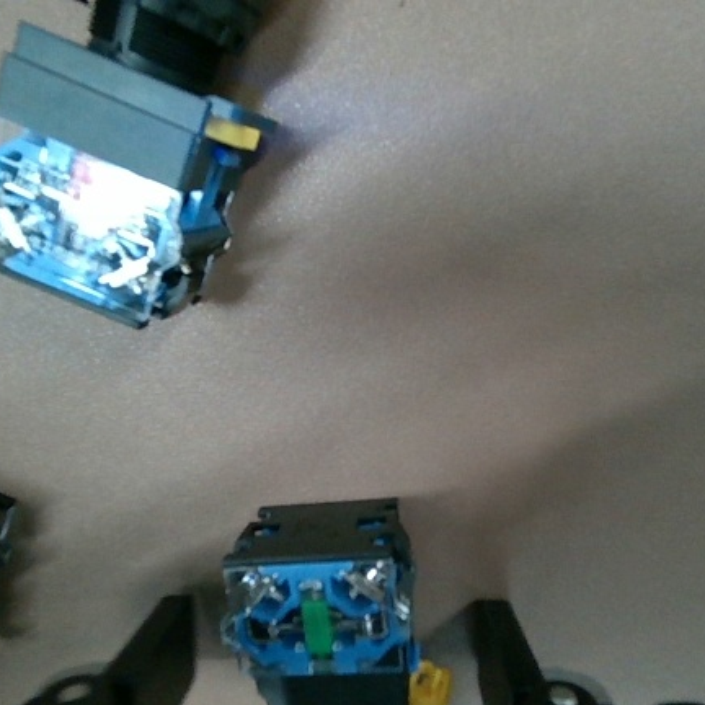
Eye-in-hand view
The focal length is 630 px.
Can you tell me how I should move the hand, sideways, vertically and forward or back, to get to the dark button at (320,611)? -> left by 0.001 m, then up by 0.025 m, then back by 0.044 m
